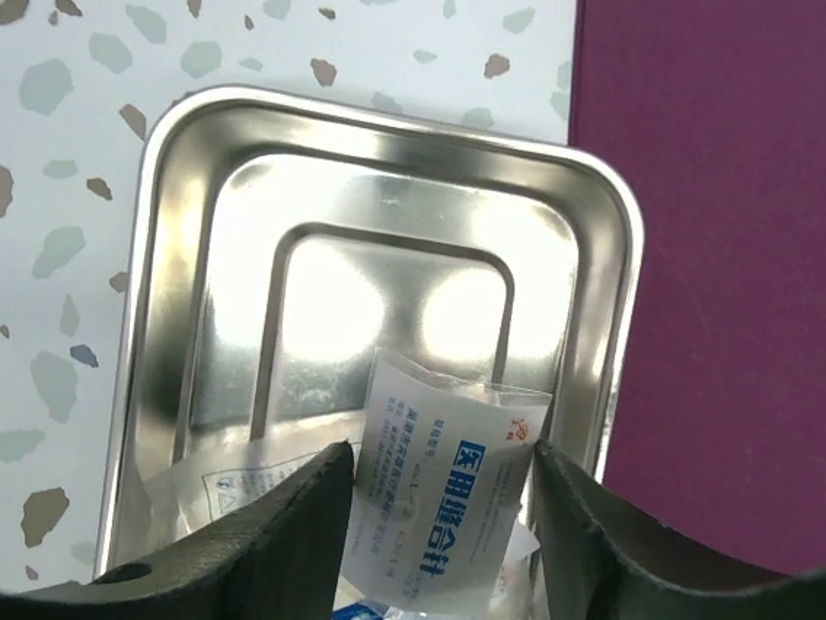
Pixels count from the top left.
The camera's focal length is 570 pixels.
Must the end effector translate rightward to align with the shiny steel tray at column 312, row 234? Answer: No.
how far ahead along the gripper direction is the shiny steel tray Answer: 100 millimetres.
